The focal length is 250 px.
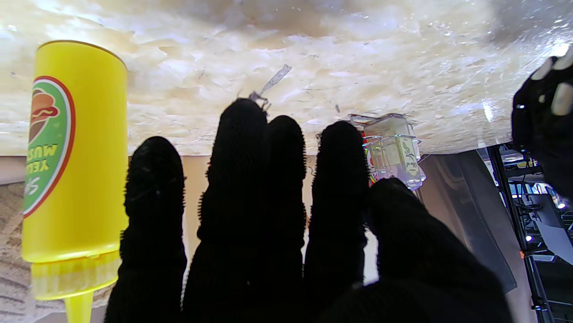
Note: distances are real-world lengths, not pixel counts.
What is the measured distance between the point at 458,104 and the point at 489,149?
0.798m

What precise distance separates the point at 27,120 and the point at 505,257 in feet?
4.015

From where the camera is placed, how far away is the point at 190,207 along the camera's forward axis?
384mm

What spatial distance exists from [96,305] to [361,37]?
1.237ft

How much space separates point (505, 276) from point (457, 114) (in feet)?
2.449

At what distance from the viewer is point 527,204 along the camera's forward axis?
1.096 meters

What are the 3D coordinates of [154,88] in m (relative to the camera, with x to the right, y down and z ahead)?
(-0.099, -0.058, 0.197)

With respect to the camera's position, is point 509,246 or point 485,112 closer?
point 485,112

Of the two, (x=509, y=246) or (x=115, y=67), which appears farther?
(x=509, y=246)

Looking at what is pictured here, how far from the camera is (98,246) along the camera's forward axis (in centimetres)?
12.2

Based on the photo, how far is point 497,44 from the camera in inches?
7.63

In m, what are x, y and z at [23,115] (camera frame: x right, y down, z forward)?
(-0.223, -0.039, 0.210)

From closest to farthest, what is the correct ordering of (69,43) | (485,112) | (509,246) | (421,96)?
1. (69,43)
2. (421,96)
3. (485,112)
4. (509,246)

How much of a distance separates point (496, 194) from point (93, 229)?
1.206 m

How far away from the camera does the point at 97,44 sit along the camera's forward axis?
142 mm

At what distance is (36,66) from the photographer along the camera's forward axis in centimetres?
13.5

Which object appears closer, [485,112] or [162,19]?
[162,19]

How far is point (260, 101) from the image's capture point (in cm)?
24.7

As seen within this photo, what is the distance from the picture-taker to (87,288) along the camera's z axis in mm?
118

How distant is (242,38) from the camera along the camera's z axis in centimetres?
15.3

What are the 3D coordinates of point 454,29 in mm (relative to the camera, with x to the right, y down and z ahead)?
(123, -91, 169)

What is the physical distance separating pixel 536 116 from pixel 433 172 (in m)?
0.759

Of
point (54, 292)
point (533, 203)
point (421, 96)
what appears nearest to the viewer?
point (54, 292)
